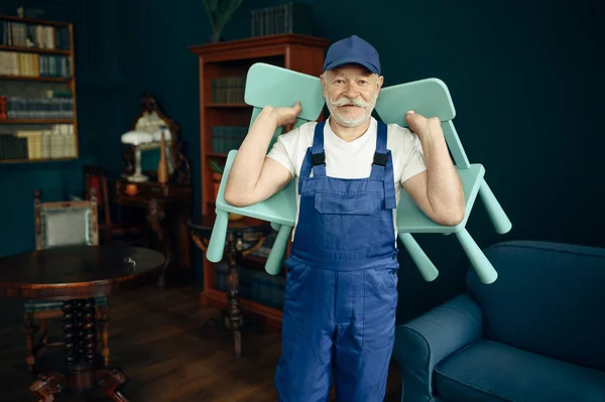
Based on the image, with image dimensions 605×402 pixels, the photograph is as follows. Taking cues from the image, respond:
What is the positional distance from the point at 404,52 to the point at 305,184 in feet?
6.17

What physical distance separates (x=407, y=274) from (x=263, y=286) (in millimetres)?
1125

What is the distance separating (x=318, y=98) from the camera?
6.05ft

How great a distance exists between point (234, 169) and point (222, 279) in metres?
2.72

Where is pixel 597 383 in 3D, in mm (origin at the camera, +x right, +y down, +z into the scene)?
(1118, 692, 2137)

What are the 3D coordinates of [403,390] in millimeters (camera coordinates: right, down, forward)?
(435, 814, 2420)

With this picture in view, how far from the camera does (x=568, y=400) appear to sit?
2.04 m

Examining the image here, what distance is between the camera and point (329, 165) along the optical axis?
5.69 ft

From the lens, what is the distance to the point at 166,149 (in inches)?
197

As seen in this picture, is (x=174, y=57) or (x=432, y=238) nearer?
(x=432, y=238)

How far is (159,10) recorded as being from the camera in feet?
16.7

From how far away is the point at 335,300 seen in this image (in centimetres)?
171

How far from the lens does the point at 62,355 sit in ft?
11.3

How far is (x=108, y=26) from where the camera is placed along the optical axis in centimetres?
561

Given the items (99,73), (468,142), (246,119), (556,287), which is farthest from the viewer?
(99,73)

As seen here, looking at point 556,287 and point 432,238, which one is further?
point 432,238

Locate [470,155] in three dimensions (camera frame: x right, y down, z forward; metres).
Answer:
(0.91, -0.25, 3.07)

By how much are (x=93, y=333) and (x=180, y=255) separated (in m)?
2.16

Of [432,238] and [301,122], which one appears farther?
[432,238]

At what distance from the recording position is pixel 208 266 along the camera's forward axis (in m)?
4.38

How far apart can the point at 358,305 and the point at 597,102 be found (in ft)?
5.47

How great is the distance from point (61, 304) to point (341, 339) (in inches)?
81.3

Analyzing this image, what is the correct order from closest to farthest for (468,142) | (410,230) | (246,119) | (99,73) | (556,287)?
(410,230) < (556,287) < (468,142) < (246,119) < (99,73)
